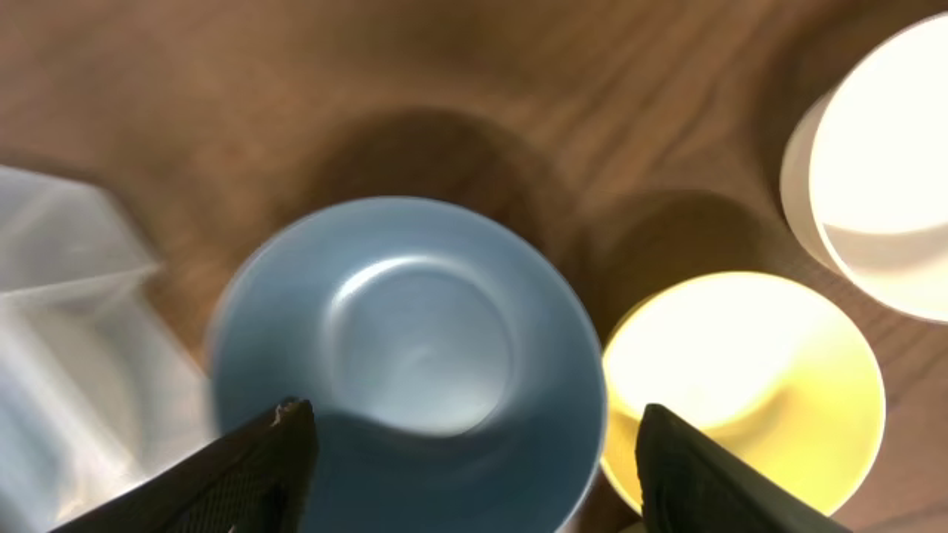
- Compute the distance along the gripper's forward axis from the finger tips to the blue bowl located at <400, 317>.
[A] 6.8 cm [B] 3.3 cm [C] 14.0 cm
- [C]
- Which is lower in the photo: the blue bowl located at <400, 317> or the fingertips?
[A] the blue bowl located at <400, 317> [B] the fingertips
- [B]
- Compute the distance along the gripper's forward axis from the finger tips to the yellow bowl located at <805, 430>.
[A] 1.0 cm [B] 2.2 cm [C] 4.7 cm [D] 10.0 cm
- [D]
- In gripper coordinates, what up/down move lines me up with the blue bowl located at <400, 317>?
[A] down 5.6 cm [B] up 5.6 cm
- [A]
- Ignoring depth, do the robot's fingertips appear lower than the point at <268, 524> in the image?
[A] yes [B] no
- [B]
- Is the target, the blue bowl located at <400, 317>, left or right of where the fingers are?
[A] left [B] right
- [A]
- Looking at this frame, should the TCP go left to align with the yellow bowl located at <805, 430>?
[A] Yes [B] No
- [B]
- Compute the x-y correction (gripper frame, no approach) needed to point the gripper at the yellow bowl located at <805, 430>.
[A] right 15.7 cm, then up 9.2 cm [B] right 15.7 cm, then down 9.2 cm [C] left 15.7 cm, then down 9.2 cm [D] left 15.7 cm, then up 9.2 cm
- [B]
